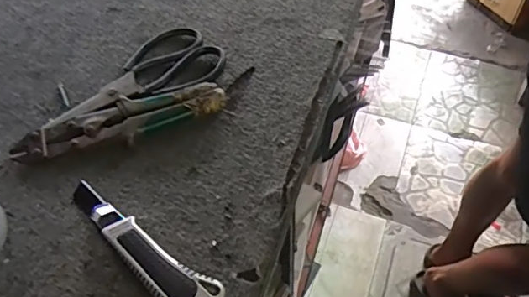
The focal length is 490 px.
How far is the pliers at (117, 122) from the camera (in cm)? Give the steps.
Edge pixels: (18, 161), (218, 86)
Actual size across the view ≈ 21.3 cm
Apparent size = √((218 - 18)² + (161 - 86)²) = 214 px
Distance = focal length · actual size / apparent size = 490 · 21.3 / 214 = 48.8 cm
